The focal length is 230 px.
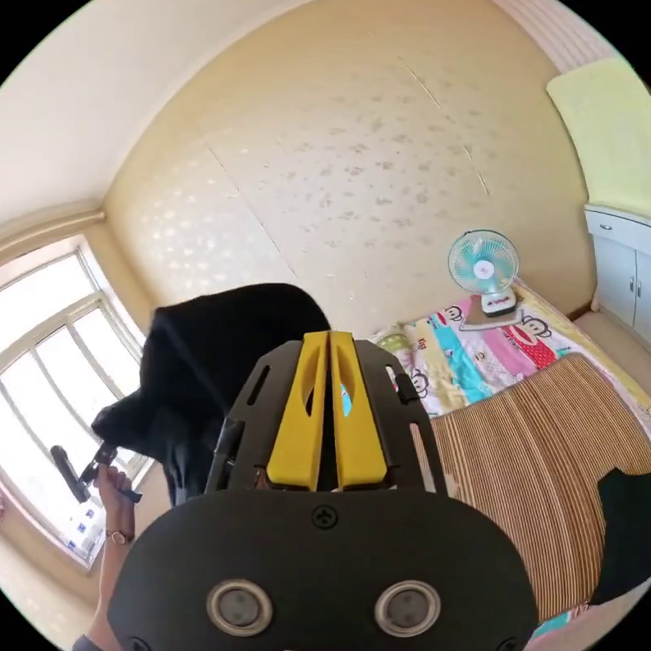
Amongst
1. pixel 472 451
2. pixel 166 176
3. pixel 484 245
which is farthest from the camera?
pixel 166 176

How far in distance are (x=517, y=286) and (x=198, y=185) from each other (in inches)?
86.35

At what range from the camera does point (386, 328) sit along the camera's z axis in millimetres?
1503

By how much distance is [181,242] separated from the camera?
154.8 cm

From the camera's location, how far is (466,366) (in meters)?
0.925

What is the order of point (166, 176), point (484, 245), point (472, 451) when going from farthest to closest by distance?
point (166, 176), point (484, 245), point (472, 451)

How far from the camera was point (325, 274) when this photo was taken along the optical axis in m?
1.448

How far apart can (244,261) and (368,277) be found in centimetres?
85.3

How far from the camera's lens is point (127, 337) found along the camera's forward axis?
163.4 cm

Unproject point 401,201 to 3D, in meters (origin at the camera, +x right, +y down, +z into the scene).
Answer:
(0.431, -0.706, 1.169)

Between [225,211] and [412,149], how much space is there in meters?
1.228

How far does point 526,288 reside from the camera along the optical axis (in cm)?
103.1

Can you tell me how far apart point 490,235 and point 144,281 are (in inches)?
102.98

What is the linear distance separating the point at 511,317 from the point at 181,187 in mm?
2285

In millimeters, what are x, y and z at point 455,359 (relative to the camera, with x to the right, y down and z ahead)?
(627, 159, 1002)

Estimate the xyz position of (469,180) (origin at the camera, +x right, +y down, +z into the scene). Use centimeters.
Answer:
(81.3, -83.8, 102.0)

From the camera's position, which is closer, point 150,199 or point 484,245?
point 484,245

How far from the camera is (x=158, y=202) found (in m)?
1.423

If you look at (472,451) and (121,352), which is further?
(121,352)

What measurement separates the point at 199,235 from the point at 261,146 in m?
0.775

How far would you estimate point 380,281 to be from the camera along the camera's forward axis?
1.398m

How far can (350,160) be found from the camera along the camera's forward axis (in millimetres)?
1114

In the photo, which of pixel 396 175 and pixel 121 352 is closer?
pixel 396 175
